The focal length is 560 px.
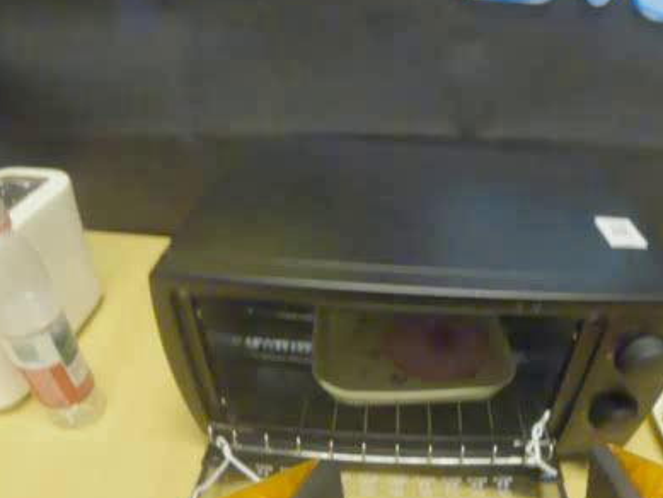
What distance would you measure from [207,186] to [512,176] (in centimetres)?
40.6

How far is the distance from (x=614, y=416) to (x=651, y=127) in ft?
1.450

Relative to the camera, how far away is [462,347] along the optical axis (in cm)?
42.7

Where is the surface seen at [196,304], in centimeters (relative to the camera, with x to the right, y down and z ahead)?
(-9.0, 4.1, 35.1)

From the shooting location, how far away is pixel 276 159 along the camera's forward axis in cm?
50.5

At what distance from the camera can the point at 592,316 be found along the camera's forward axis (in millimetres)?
301

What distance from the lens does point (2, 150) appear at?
689mm

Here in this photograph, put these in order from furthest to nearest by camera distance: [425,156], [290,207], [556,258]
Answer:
[425,156] → [290,207] → [556,258]

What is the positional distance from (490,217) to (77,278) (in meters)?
0.435

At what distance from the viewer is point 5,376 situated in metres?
0.449

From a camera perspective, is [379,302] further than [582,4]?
No

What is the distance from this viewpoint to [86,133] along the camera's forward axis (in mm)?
670

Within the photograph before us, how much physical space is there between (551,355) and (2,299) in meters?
0.413

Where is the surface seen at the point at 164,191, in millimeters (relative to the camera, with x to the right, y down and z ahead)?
(-229, -84, 714)

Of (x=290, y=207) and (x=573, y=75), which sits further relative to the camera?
(x=573, y=75)

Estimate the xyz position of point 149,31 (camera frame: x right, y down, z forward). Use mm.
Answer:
(-233, -288, 588)

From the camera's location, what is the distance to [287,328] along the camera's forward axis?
48.1 cm

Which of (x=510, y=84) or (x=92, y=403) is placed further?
(x=510, y=84)

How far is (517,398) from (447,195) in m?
0.191

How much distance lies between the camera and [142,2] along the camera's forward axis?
56.6 centimetres

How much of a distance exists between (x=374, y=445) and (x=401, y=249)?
6.95 inches

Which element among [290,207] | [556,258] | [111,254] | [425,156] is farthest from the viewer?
[111,254]

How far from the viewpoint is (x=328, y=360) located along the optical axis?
0.433 meters
